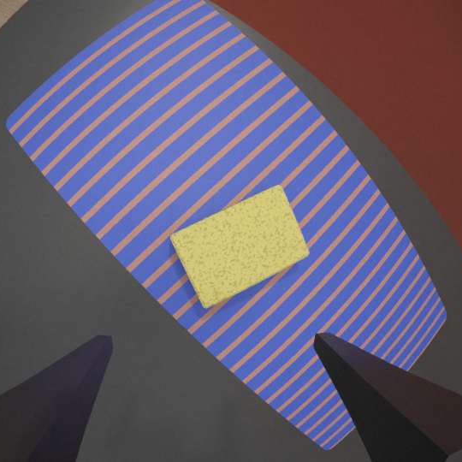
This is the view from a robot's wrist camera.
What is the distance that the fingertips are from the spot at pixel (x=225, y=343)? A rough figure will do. 18 centimetres
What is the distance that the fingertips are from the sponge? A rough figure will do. 14 centimetres
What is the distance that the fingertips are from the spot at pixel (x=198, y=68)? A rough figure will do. 26 centimetres
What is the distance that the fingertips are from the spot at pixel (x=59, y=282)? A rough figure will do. 20 centimetres
